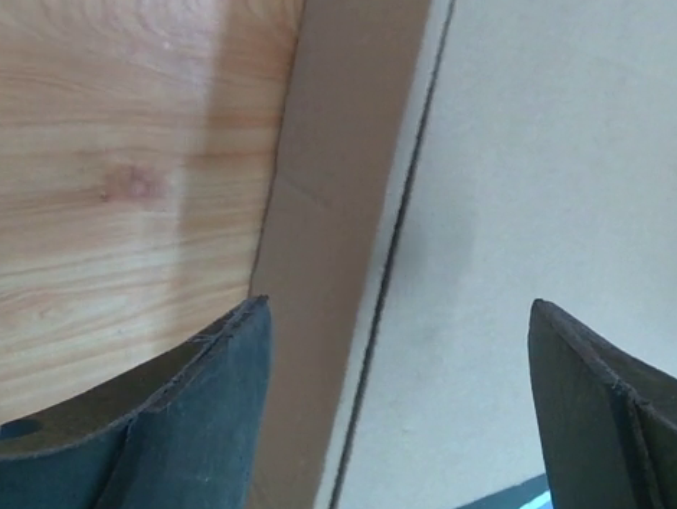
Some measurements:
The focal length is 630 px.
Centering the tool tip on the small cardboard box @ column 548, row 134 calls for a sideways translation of 1.7 inches right.
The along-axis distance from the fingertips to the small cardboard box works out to 2.2 inches.
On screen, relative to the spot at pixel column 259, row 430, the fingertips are higher.
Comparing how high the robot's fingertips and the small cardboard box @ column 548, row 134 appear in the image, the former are lower.
